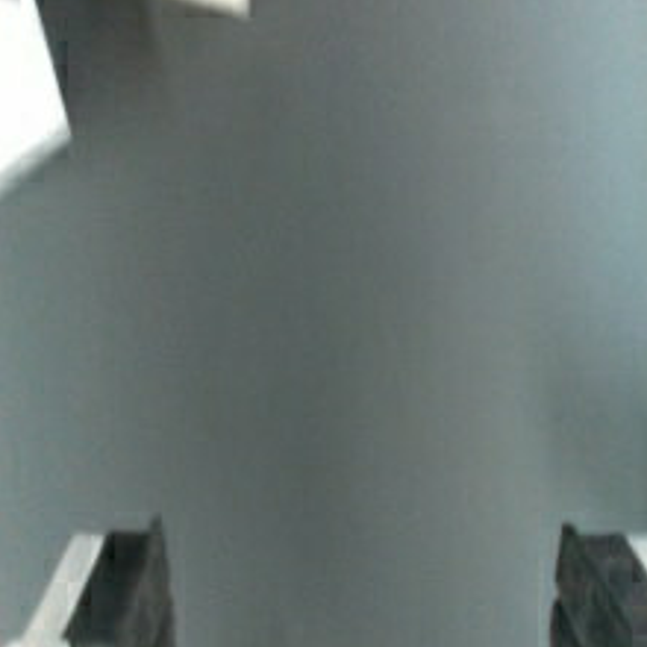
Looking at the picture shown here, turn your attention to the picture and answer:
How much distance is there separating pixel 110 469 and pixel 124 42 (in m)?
0.083

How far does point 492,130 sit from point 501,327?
0.038 meters

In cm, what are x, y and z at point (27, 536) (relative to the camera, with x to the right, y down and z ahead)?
(-10.7, 4.3, 17.1)

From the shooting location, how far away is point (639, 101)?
153 mm

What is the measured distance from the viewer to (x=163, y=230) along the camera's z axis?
0.513 ft

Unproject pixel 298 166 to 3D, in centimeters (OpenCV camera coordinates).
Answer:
(-0.8, -3.0, 15.6)

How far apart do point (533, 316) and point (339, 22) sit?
0.087 metres

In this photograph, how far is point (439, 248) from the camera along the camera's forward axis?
0.160 m

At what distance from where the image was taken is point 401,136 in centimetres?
15.6

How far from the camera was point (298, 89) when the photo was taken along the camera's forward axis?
15.3 cm

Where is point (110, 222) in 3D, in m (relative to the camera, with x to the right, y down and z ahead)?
(-0.071, -0.019, 0.157)

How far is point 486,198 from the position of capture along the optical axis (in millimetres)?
158

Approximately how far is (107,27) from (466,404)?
0.456ft

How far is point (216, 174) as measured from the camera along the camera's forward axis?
155 mm

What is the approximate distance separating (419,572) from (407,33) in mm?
106

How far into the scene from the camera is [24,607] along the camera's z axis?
173 mm

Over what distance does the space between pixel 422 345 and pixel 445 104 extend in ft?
0.154

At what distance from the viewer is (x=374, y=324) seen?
16.3 centimetres
